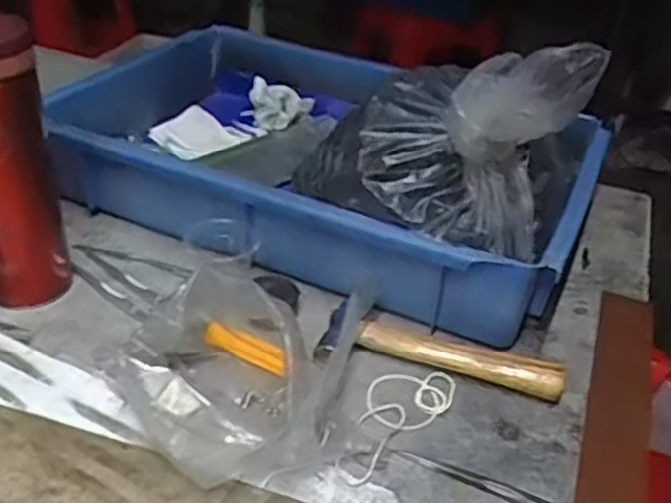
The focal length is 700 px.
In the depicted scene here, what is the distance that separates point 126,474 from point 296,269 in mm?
202

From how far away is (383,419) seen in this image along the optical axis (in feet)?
1.41

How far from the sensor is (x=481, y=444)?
42.0 cm

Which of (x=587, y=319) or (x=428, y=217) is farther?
(x=587, y=319)

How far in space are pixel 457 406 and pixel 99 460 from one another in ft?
0.71

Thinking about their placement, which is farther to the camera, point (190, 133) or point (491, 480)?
point (190, 133)

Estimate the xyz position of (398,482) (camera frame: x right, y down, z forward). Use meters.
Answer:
(0.035, 0.129, 0.392)

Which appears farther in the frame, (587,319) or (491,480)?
(587,319)

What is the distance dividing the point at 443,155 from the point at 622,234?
0.24 metres

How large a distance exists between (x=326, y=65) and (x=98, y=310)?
0.38m

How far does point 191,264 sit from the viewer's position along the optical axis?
0.54m

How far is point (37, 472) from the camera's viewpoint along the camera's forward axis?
378 mm

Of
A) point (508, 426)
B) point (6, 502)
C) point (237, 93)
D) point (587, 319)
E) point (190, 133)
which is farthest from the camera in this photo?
point (237, 93)

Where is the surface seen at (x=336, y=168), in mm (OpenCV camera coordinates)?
(1, -59, 503)

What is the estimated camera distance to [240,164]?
0.68 meters

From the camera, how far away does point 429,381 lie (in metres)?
0.46

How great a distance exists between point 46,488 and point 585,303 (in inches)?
15.84

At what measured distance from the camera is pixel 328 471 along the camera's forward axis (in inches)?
15.46

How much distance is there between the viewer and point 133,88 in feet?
2.15

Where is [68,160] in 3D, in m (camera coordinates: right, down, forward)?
(-0.215, -0.073, 0.566)

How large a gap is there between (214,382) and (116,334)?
8.3 centimetres

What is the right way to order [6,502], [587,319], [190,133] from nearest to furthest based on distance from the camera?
[6,502]
[587,319]
[190,133]

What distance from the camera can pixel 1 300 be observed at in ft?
1.60
